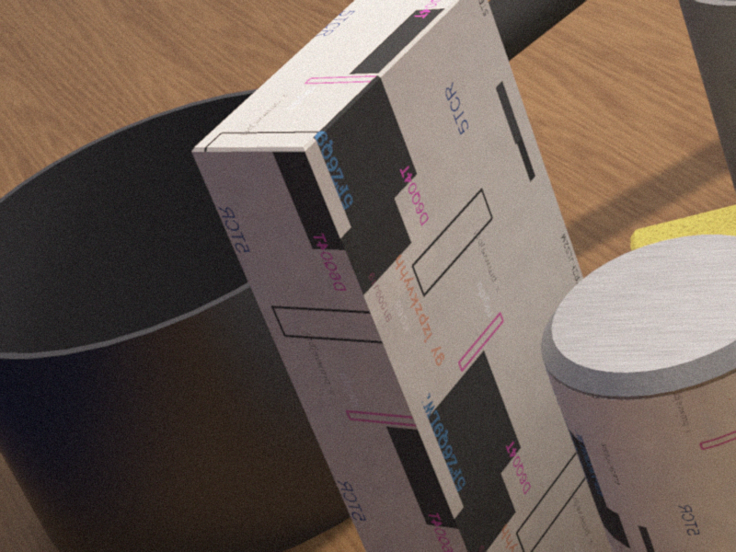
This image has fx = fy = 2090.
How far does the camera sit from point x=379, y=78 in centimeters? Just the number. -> 52.5
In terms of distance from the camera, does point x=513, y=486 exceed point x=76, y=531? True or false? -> false
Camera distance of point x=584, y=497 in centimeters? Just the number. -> 60.7
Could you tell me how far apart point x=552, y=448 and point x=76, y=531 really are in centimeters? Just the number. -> 19.4
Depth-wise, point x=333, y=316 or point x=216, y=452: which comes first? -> point x=333, y=316
